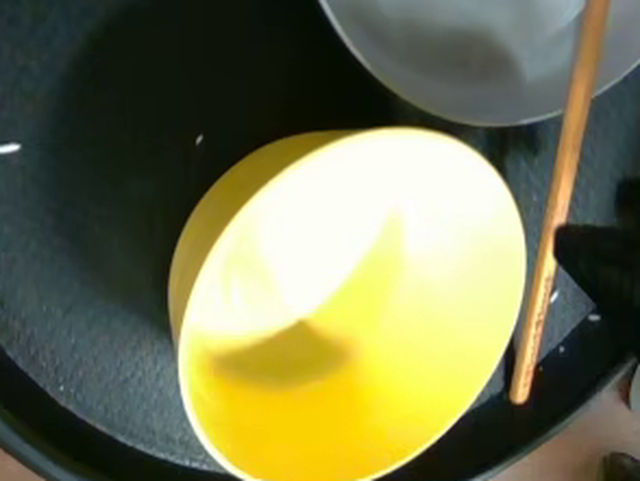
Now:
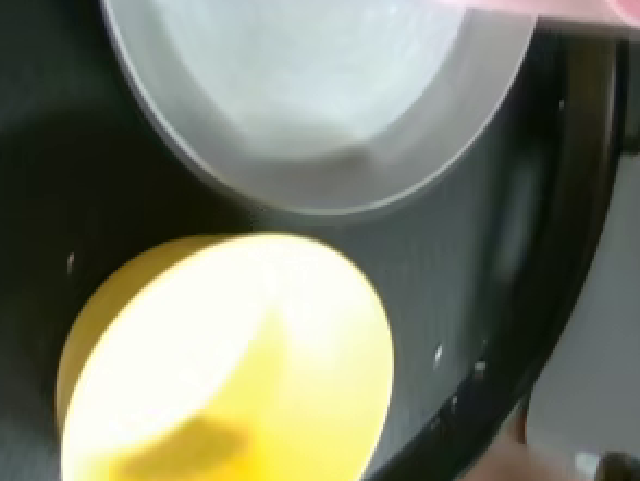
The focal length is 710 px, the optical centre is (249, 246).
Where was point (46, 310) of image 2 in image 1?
[168, 190]
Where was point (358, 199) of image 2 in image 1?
[503, 113]
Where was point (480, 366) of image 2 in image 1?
[593, 318]
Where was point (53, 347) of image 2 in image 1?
[170, 230]
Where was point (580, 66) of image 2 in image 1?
out of view
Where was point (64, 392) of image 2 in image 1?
[182, 275]
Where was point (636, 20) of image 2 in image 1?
out of view
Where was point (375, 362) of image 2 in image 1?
[504, 289]
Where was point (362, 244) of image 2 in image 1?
[496, 167]
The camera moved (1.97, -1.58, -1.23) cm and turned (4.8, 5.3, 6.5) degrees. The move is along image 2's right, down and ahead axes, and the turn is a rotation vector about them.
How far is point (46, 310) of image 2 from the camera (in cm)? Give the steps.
Same point in image 1: (168, 190)
Lens distortion: small
Without the rotation = (168, 190) rotated by (-4.8, -5.3, -6.5) degrees = (98, 263)
Shift in x = 98 - 46 = 52 px
Pixels from centre = 98 - 249 = -151 px
Depth = (focal length * move right - pixels from centre * move ahead) / shift = (710 * 1.97 - (-151) * (-1.23)) / 52 = (1398.7 - 185.73) / 52 = 1212.97 / 52 = 23.3 cm
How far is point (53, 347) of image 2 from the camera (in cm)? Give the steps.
Same point in image 1: (170, 230)
Lens distortion: small
Without the rotation = (170, 230) rotated by (-4.8, -5.3, -6.5) degrees = (105, 303)
Shift in x = 105 - 53 = 52 px
Pixels from centre = 105 - 249 = -144 px
Depth = (focal length * move right - pixels from centre * move ahead) / shift = (710 * 1.97 - (-144) * (-1.23)) / 52 = (1398.7 - 177.12) / 52 = 1221.58 / 52 = 23.5 cm
